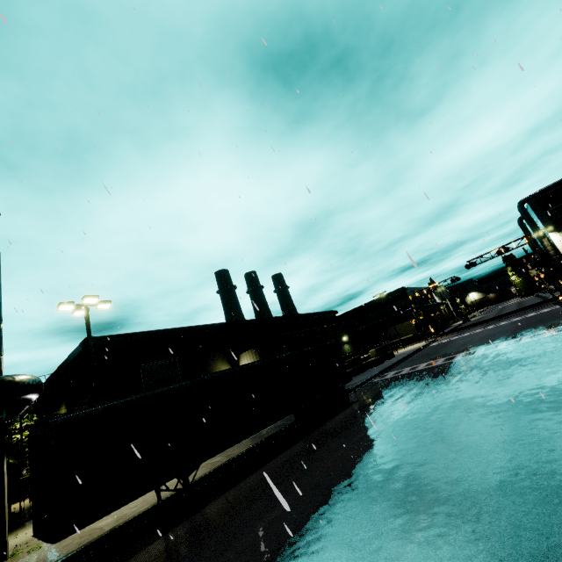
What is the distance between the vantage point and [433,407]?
436 inches

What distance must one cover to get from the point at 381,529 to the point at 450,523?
1197 millimetres

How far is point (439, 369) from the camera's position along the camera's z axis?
18.9 meters

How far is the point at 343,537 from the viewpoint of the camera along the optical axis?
17.2 ft

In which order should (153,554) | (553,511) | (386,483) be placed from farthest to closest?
(153,554) > (386,483) > (553,511)

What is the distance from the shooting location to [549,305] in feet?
121

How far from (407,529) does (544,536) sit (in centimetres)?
193

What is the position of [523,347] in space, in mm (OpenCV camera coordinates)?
(14163, 3867, 16391)

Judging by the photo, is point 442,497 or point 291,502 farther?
point 291,502

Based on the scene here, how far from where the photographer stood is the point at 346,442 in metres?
10.7

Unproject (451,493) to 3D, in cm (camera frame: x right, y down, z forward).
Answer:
(329, 410, 541)

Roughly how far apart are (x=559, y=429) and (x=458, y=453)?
2182 mm

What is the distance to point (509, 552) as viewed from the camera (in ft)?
12.3

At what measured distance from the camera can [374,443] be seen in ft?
31.3

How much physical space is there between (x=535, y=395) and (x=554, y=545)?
670cm

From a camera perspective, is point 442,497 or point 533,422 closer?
point 442,497

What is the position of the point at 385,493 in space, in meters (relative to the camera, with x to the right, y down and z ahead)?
(2.32, 4.73, 6.26)

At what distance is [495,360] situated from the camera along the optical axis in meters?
15.5

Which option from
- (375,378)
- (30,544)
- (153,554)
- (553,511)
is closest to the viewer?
(553,511)

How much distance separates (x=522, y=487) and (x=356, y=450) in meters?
5.21

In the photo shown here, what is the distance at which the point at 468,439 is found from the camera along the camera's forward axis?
24.3 feet

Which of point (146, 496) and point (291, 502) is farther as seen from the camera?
point (146, 496)

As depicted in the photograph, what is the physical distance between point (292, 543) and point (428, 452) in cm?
417
